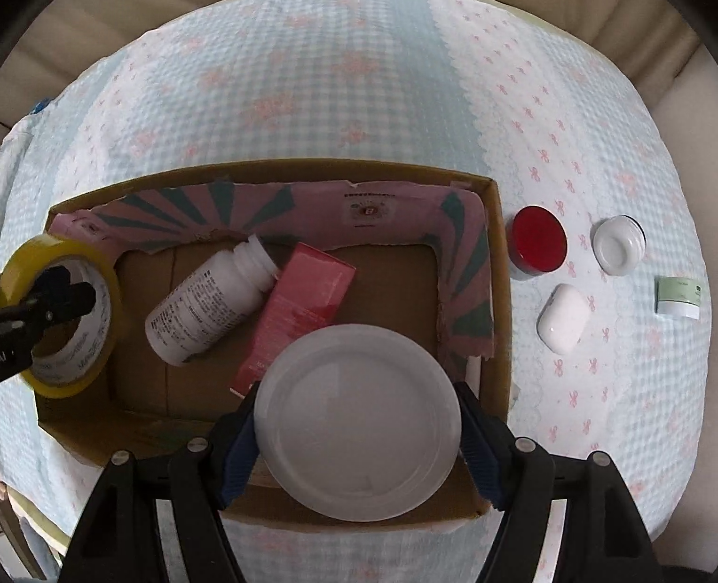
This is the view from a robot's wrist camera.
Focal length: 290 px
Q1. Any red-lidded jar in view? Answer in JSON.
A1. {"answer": true}

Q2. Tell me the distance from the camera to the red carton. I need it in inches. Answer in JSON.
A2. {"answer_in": 6.5}

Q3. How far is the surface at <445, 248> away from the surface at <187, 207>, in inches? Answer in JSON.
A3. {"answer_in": 6.5}

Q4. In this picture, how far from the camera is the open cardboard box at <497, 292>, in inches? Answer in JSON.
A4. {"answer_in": 4.6}

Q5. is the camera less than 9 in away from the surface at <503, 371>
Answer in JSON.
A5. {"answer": true}

